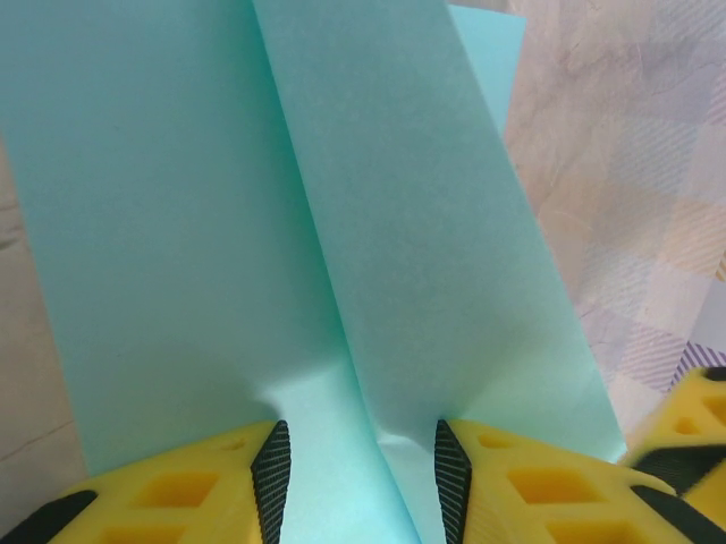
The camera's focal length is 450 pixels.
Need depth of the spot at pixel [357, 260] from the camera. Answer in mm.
81 mm

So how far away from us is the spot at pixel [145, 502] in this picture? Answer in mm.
63 mm

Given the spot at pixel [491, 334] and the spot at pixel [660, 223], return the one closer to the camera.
The spot at pixel [491, 334]

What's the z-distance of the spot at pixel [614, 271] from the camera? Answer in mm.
217 mm

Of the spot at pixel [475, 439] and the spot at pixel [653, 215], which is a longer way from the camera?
The spot at pixel [653, 215]

